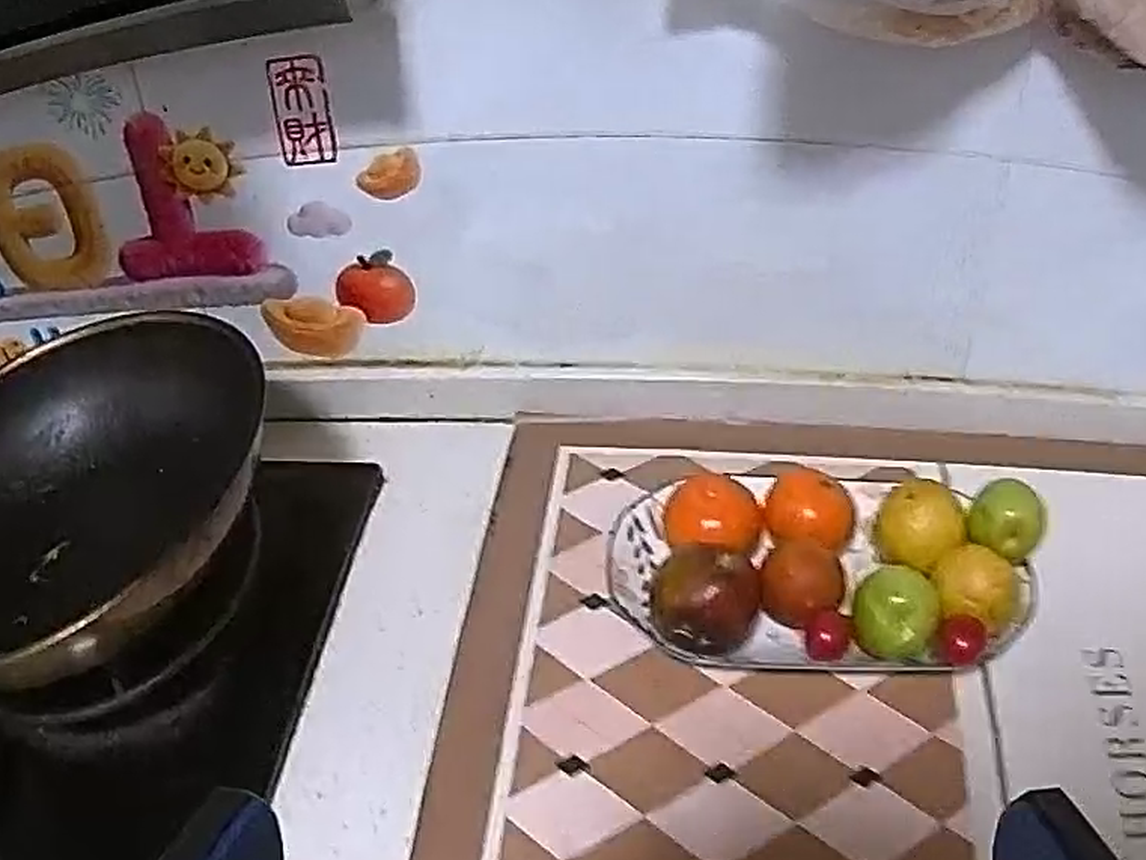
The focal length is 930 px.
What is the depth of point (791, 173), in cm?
57.3
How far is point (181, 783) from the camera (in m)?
0.50
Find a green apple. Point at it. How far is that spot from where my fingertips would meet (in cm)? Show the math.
Where the fingertips would meet: pixel (632, 772), depth ≈ 13.1 cm
Green apple: pixel (898, 613), depth ≈ 51.4 cm
Forward = object depth - fingertip depth = 51.4 - 13.1 = 38.3 cm
Right of the fingertips ≈ 15.1 cm
Down from the fingertips ≈ 1.2 cm
Straight-line distance = √(forward² + right² + down²) = √(38.3² + 15.1² + 1.2²) = 41.2 cm
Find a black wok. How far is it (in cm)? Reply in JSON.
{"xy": [79, 484], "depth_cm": 58.2}
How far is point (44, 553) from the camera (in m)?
0.55
